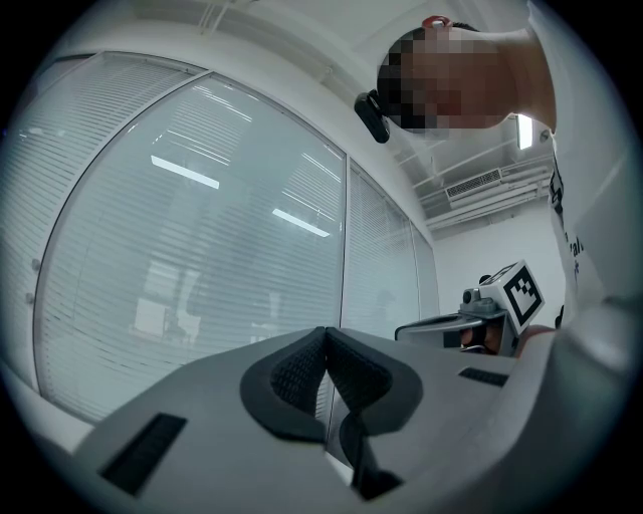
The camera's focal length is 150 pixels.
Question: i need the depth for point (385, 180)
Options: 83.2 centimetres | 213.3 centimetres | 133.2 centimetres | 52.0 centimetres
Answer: 133.2 centimetres

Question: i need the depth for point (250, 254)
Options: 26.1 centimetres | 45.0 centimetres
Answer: 45.0 centimetres

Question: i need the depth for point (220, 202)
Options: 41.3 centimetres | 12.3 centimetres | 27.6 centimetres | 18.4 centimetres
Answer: 41.3 centimetres

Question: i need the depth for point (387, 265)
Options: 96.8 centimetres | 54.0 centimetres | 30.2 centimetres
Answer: 96.8 centimetres

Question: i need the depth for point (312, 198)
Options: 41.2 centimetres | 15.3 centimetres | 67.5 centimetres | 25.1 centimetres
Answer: 67.5 centimetres

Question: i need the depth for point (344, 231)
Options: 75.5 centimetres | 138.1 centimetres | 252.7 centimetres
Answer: 75.5 centimetres

